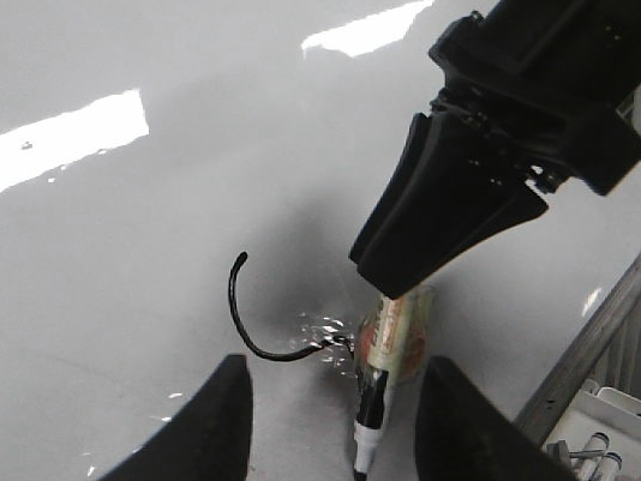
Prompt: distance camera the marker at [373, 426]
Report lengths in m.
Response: 0.272 m

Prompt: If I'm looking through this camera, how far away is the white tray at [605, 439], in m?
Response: 0.532 m

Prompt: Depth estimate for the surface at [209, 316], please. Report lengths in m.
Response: 0.269 m

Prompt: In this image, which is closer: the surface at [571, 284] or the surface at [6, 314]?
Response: the surface at [6, 314]

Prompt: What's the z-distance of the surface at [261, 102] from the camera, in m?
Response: 0.337 m

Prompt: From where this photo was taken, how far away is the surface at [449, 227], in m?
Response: 0.223 m

